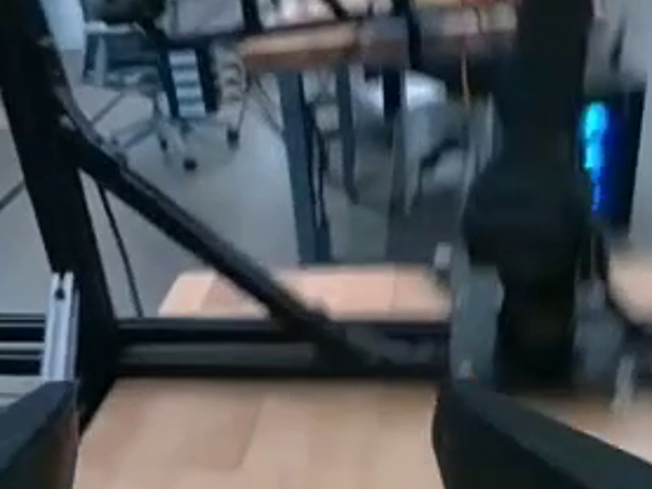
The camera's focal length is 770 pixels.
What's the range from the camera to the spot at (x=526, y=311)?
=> 59.3 cm
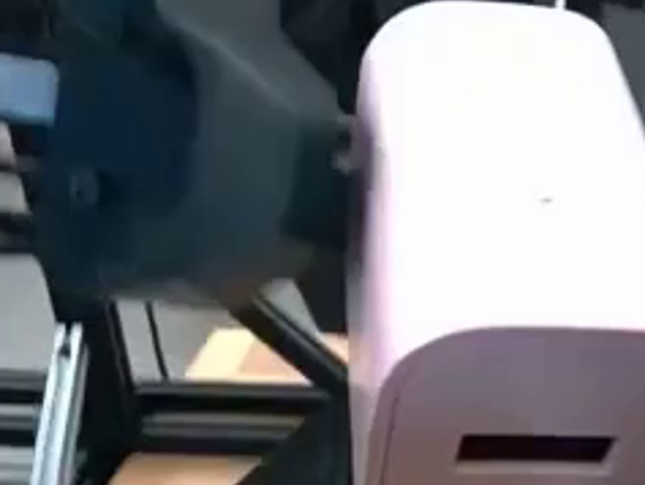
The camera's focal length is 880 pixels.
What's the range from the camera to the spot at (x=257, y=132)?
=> 9.4 cm
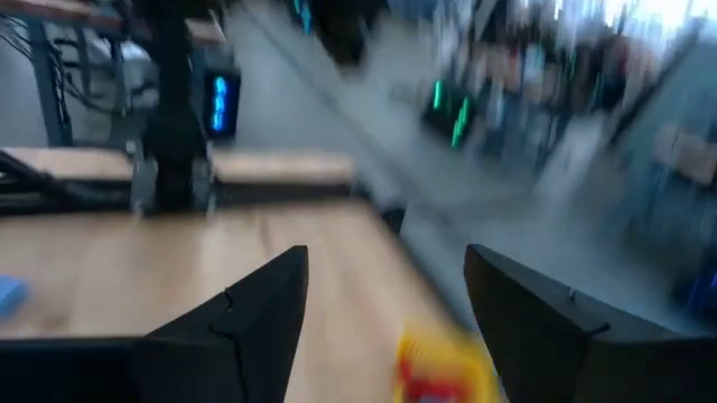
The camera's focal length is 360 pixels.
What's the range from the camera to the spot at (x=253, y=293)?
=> 7.3 cm
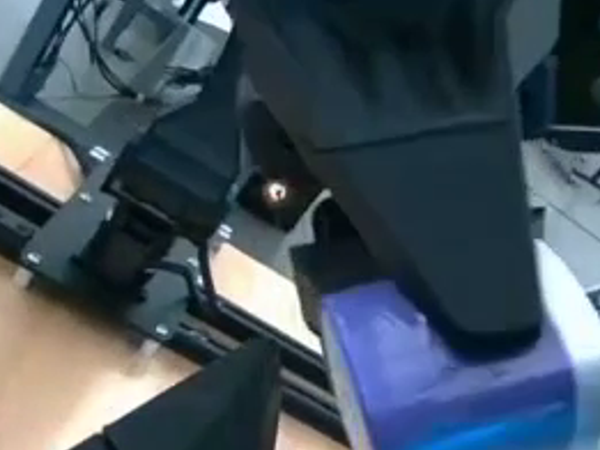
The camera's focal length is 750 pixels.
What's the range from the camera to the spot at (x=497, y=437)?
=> 9.6 cm
